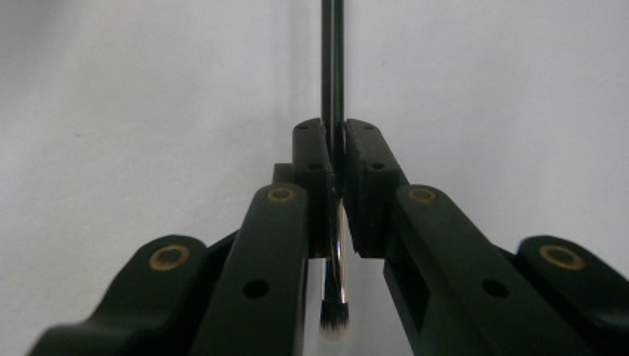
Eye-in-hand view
Work out whether the spot at (585, 175) or the spot at (336, 171) is the more distant one.
(A) the spot at (585, 175)
(B) the spot at (336, 171)
Answer: (A)
In terms of depth, which comes first from the camera: the spot at (408, 196) or the spot at (591, 119)?
(A) the spot at (591, 119)
(B) the spot at (408, 196)
Answer: (B)
Say the depth of the brush at pixel (333, 89).
(A) 5 inches
(B) 7 inches
(C) 3 inches
Answer: (A)
What's the depth of the spot at (485, 135) in this frame?
(A) 9 inches
(B) 5 inches
Answer: (B)
Please report the distance between the lens and the spot at (568, 117).
(A) 5 inches
(B) 11 inches
Answer: (A)
Where along the depth axis is the spot at (387, 116), counting from the camera?
(A) 7 inches
(B) 5 inches
Answer: (B)
Next, the distance between the brush at pixel (333, 89) and the spot at (387, 116).
Answer: 1 inch
